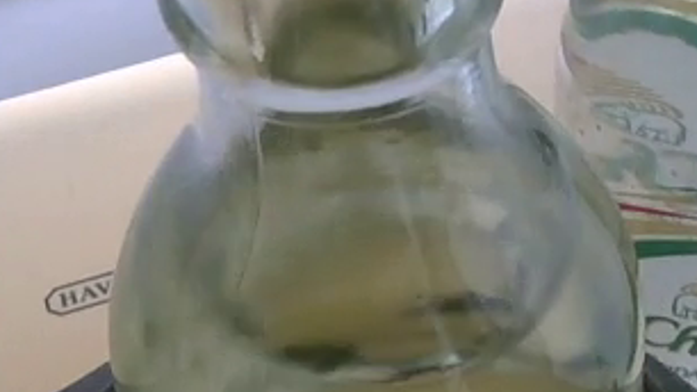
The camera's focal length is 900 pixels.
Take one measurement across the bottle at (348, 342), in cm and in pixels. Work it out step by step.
Real span ≈ 6.1 cm
Endpoints: (118, 391), (635, 283)
Span in pixels = √((635 - 118)² + (391 - 283)²) = 528 px
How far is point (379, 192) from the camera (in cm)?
8.4
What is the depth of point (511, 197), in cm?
9.1
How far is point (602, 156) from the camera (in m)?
0.153
